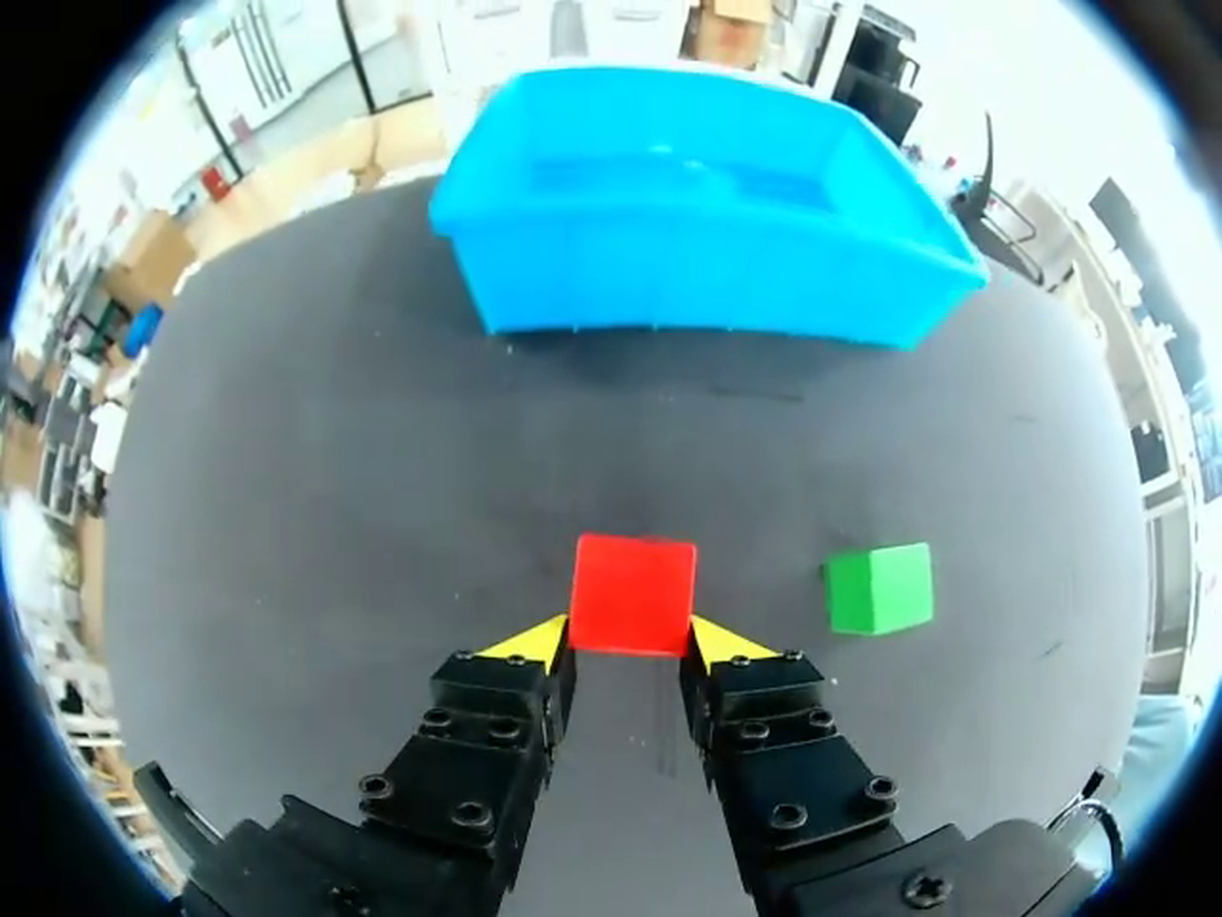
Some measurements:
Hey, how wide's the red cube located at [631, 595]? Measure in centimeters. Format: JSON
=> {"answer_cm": 3.6}
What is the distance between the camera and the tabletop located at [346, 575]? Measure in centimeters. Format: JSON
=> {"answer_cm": 13.0}
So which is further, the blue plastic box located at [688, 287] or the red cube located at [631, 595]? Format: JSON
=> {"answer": "blue plastic box"}
